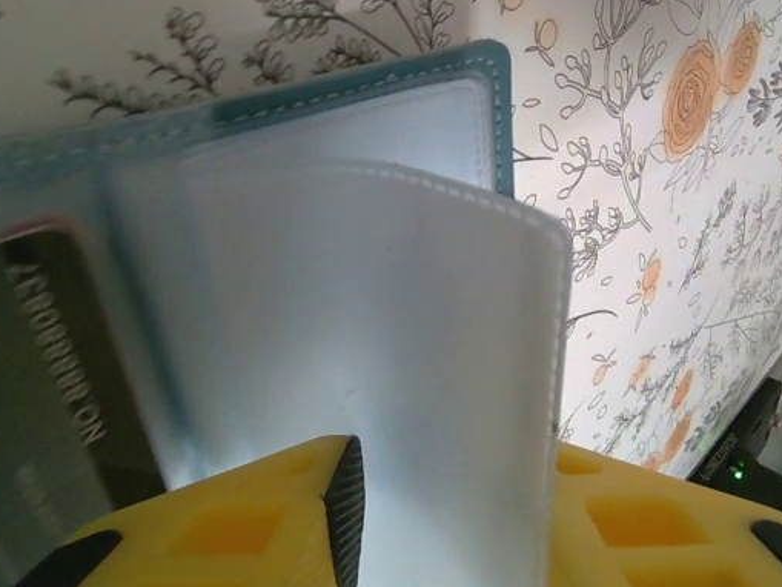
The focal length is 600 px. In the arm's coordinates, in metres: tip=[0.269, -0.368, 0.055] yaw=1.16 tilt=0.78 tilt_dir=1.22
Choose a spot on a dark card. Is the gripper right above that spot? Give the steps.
Dark card: pixel (20, 412)
Where the gripper would land: (368, 415)
Error right in the image ≈ -0.046 m
Error up in the image ≈ 0.023 m
Image right, in the arm's axes = (cos(yaw), sin(yaw)) = (cos(1.16), sin(1.16)) = (0.399, 0.917)
Image up, in the arm's axes = (-sin(yaw), cos(yaw)) = (-0.917, 0.399)
Move = error right · image right + error up · image up = -0.046 · (0.399, 0.917) + 0.023 · (-0.917, 0.399) = (-0.039, -0.033) m
New position = tip + move = (0.269, -0.368) + (-0.039, -0.033) = (0.230, -0.401) m
Length of the move = √((-0.039)² + (-0.033)²) = 0.051 m
Lined up (within 0.02 m)? 0.051 ≥ 0.02, so no
